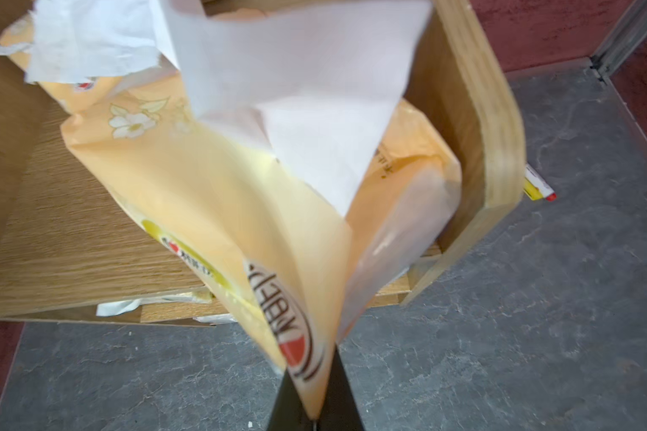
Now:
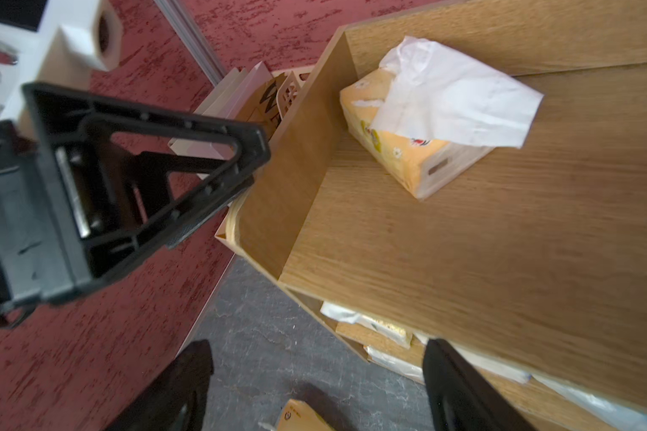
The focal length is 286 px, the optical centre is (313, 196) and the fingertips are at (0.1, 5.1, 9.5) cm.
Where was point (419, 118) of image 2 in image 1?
[78, 57]
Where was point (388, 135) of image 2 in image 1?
[51, 86]
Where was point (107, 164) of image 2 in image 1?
out of view
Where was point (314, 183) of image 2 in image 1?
[9, 172]
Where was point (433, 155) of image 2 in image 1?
[105, 98]
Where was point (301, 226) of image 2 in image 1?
[1, 232]
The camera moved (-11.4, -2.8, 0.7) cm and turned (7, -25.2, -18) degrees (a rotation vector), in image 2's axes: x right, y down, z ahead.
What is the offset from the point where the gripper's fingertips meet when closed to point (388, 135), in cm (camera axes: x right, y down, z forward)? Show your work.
Same point in image 1: (51, 86)
Lens distortion: small
Without the rotation = (51, 86) rotated by (-7, 25.2, 18) degrees = (256, 103)
Disparity in x = 256 - 388 = -132 px
Pixels from centre = 256 - 313 = -57 px
Depth = (focal length * move right - pixels from centre * move ahead) / disparity = (286 * (-11.4) - (-57) * 0.7) / (-132) = (-3260.4 - (-39.9)) / (-132) = -3220.5 / (-132) = 24.4 cm
Right of the camera ≈ 6.4 cm
Down from the camera ≈ -4.8 cm
From the fingertips = (right, down, depth) - fingertips = (6.4, -4.8, 24.4) - (0.1, 5.1, 9.5) = (6.3, -9.9, 14.9) cm
Between the fingers? no
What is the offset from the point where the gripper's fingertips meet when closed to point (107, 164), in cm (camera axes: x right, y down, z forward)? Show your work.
Same point in image 1: out of view, so can't triangulate
Depth ≈ 11.2 cm
Right of the camera = (x - centre x) * depth / focal length = (107 - 313) * 11.2 / 286 = -8.1 cm
Down from the camera = (y - centre y) * depth / focal length = (164 - 196) * 11.2 / 286 = -1.3 cm
From the fingertips = (right, down, depth) - fingertips = (-8.1, -1.3, 11.2) - (0.1, 5.1, 9.5) = (-8.2, -6.4, 1.7) cm
Between the fingers? no
